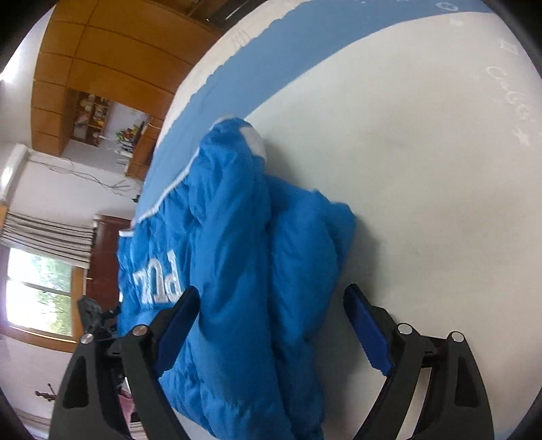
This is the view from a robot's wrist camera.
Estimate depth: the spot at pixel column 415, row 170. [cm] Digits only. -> 8.1
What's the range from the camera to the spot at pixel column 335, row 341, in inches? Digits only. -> 3.6
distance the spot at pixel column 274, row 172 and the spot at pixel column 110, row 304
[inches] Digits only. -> 101.7
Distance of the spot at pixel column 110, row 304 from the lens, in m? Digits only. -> 1.766
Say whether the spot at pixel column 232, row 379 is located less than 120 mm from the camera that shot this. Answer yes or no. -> Yes.
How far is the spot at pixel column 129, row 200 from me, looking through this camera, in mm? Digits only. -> 2434
